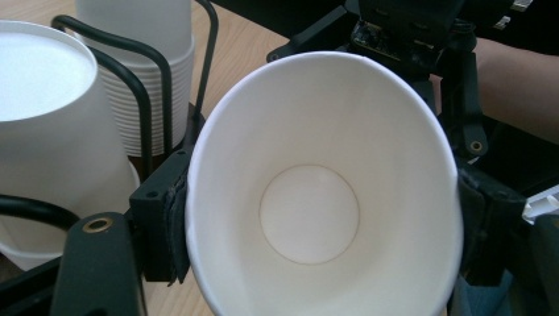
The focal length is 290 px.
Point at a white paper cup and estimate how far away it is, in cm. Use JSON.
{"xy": [324, 220], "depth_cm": 11.7}
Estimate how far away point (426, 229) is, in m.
0.08
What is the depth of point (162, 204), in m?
0.07
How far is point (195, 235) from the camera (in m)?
0.07
